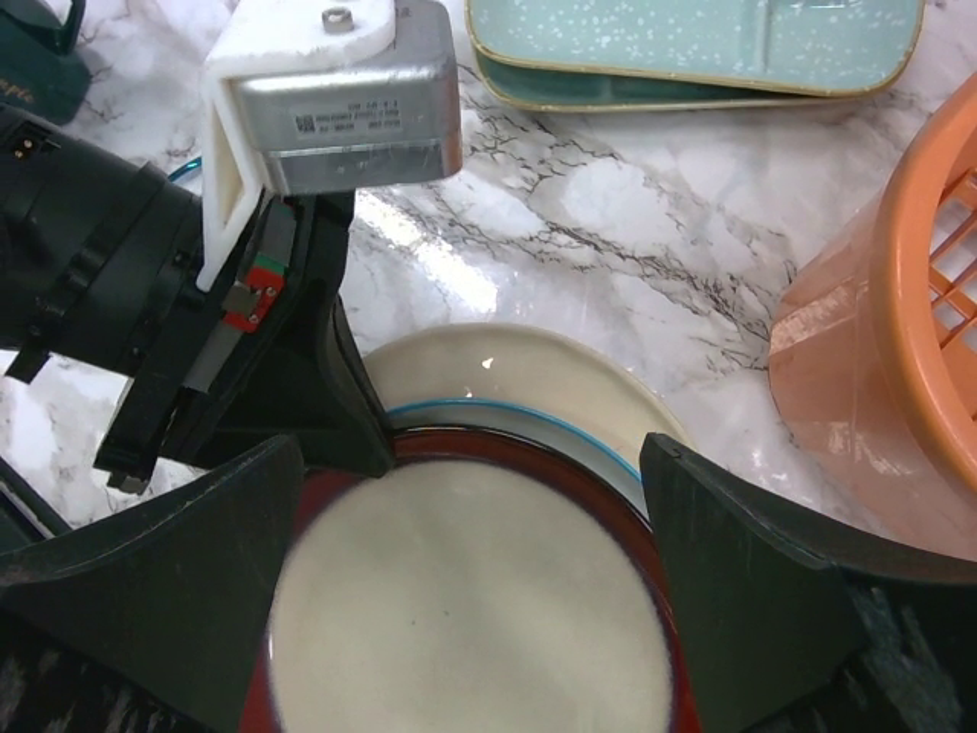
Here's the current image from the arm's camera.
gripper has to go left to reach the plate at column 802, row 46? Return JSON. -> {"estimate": false}
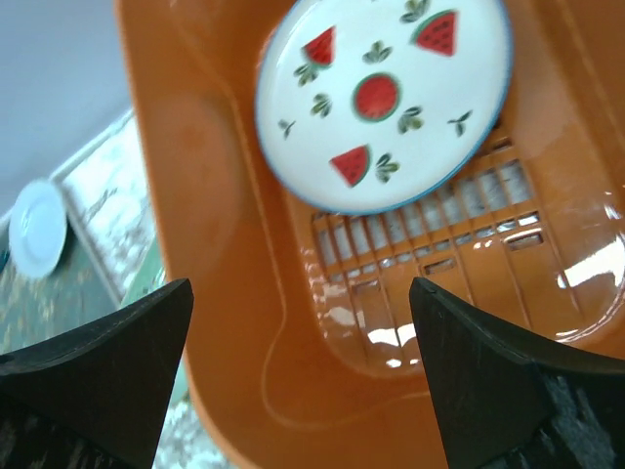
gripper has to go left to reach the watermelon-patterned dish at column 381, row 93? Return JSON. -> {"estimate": false}
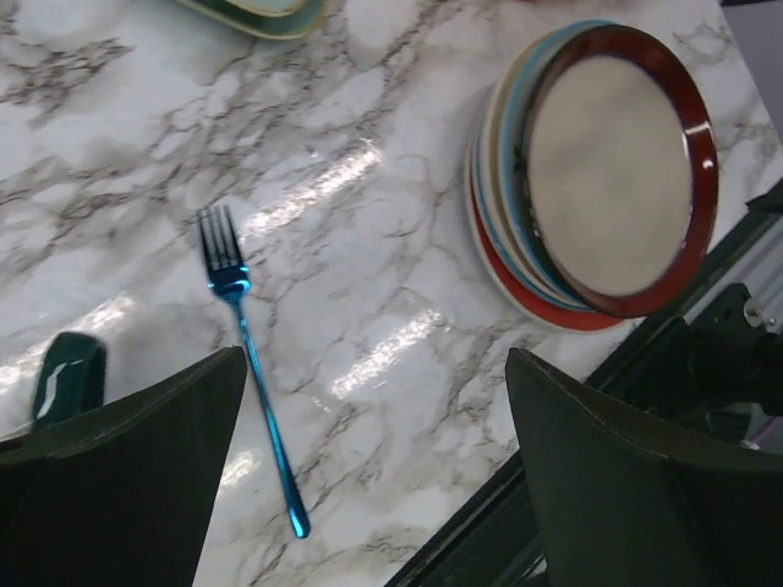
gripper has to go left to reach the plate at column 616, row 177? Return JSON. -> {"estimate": false}
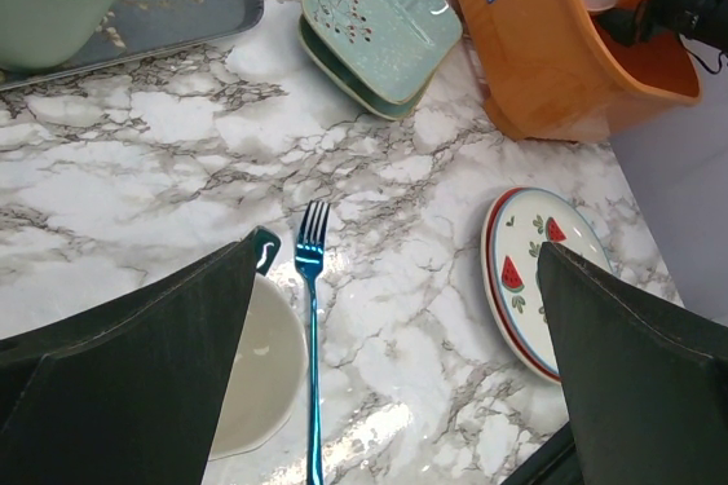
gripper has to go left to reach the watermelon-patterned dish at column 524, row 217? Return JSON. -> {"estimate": false}
